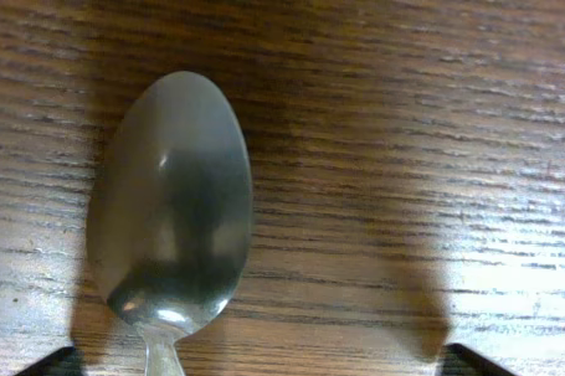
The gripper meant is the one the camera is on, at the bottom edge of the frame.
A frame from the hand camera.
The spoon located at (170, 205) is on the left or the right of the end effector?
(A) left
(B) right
A
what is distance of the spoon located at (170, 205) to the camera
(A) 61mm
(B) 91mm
A
